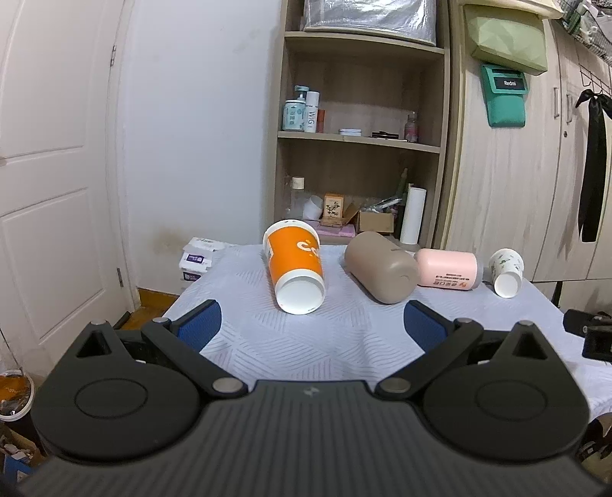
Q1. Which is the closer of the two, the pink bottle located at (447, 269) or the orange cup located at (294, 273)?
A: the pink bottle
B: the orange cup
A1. B

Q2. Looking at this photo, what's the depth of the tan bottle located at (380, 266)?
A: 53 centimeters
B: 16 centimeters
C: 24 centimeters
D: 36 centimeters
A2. D

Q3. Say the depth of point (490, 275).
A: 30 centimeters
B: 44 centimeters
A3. B

